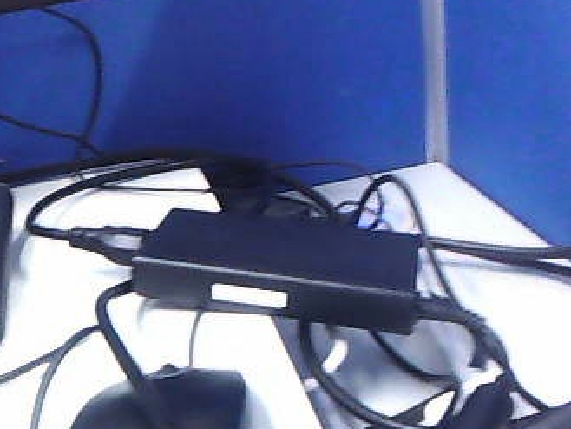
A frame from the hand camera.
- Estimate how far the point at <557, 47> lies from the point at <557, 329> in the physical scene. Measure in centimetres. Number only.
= 15.8
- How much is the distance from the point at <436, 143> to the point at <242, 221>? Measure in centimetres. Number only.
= 28.7
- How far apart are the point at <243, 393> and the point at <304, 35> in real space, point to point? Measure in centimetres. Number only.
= 38.6
